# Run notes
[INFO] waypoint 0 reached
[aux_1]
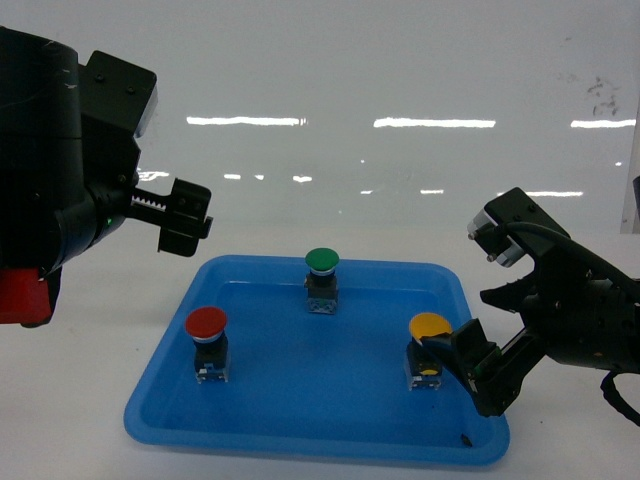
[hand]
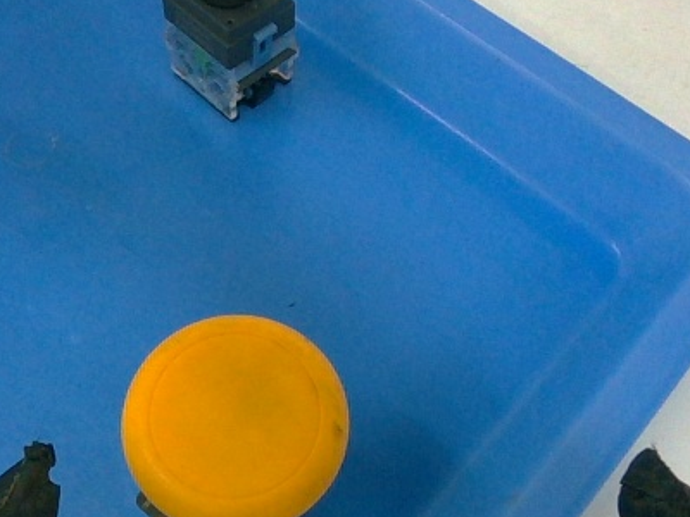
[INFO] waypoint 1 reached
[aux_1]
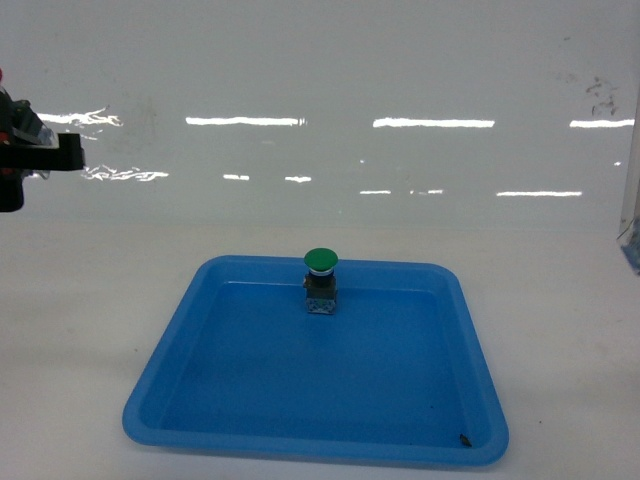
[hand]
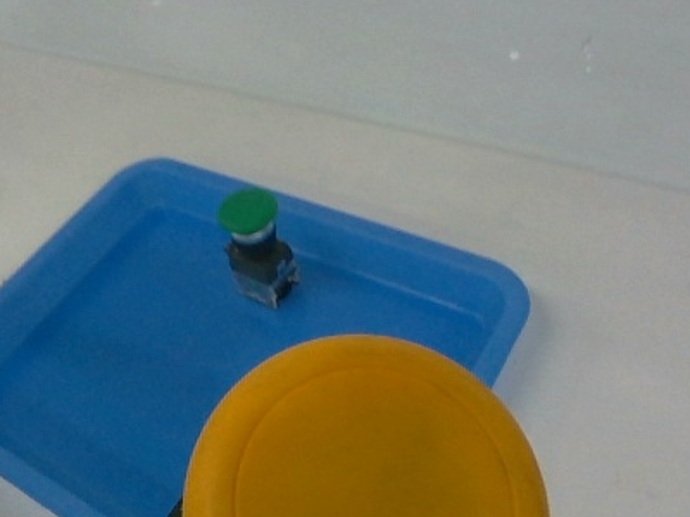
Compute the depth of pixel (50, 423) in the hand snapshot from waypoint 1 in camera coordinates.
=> Approximately 0.415 m
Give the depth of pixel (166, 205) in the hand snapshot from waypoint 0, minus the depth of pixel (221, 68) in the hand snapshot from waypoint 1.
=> -0.443 m
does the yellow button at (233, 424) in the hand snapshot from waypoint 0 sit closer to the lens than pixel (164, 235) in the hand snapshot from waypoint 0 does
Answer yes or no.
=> Yes
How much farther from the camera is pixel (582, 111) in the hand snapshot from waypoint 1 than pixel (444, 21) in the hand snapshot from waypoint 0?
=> 0.299 m
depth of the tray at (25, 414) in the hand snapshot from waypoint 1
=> Approximately 0.421 m
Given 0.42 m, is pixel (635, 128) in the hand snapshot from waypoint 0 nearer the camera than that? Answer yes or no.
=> Yes
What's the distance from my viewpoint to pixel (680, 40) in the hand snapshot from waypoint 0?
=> Approximately 0.285 m
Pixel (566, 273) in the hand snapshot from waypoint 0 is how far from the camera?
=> Approximately 0.221 m
